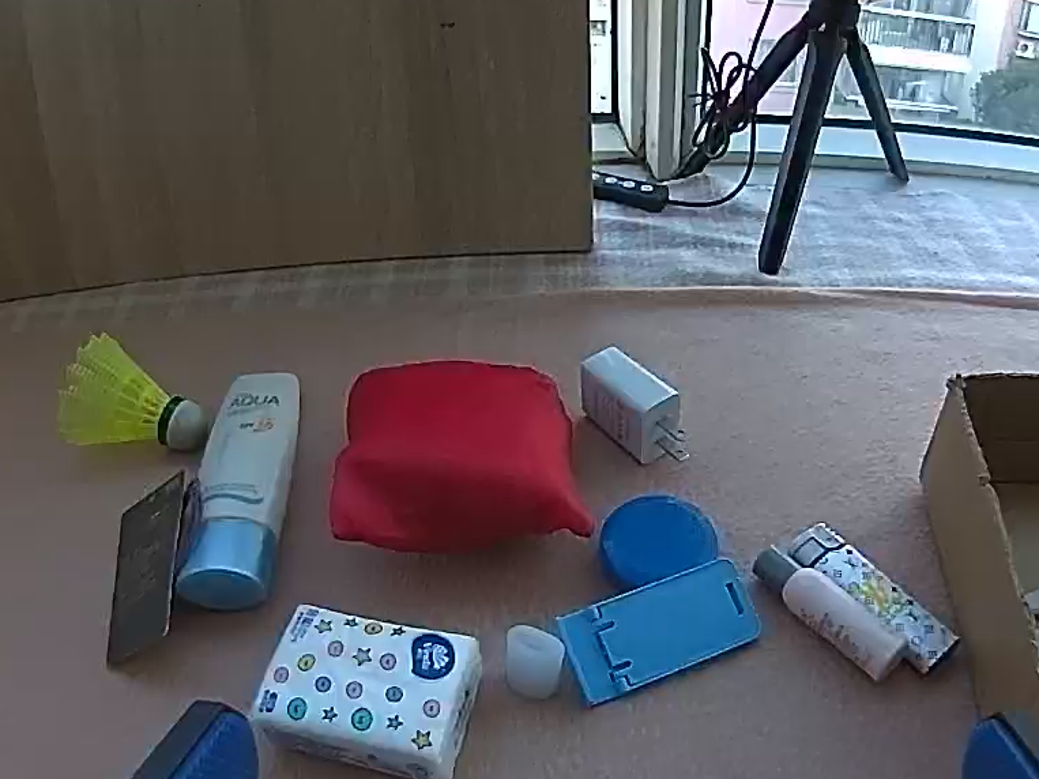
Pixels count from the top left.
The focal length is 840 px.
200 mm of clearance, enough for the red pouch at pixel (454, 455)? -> Yep.
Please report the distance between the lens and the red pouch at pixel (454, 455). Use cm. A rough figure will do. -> 33
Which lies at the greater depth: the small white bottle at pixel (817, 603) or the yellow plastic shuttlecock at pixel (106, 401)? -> yellow plastic shuttlecock
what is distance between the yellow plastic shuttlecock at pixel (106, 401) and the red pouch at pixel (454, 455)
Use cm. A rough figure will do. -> 21
